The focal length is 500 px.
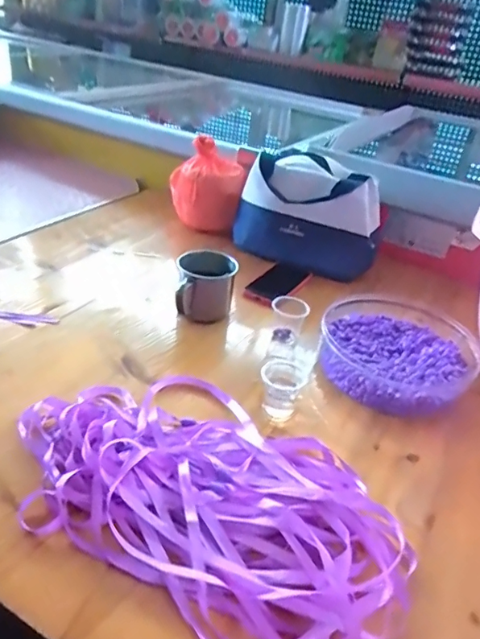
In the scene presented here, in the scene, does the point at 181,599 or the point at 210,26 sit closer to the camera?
the point at 181,599

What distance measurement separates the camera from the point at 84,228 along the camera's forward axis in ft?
3.121

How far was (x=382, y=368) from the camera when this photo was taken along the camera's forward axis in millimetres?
620

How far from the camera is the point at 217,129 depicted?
273.7 cm

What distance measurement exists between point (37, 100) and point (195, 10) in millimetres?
1463

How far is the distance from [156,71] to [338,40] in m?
0.868

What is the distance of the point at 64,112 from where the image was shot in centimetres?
138.3

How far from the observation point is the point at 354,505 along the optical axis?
0.430 m

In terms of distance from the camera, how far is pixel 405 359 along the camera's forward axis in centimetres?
64.7

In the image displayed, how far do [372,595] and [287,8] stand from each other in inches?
102.36

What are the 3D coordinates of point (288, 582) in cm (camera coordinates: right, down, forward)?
(3.8, 20.5, 38.8)

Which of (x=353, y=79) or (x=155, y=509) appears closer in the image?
(x=155, y=509)

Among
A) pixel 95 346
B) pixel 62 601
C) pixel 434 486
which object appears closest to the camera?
pixel 62 601

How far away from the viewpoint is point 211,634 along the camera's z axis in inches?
14.34

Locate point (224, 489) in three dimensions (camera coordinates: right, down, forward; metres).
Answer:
(-0.014, 0.153, 0.448)

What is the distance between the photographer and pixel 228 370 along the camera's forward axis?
68.9 cm

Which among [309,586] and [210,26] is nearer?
[309,586]

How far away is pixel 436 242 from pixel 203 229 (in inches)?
17.66

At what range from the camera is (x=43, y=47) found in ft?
7.788

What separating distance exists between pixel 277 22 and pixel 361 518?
8.510 ft

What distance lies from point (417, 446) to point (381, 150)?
1.076 meters

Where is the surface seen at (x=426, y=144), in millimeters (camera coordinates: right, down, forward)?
(879, -826, 2351)

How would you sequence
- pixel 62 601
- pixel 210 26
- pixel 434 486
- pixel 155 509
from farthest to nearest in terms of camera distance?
pixel 210 26 > pixel 434 486 > pixel 155 509 > pixel 62 601
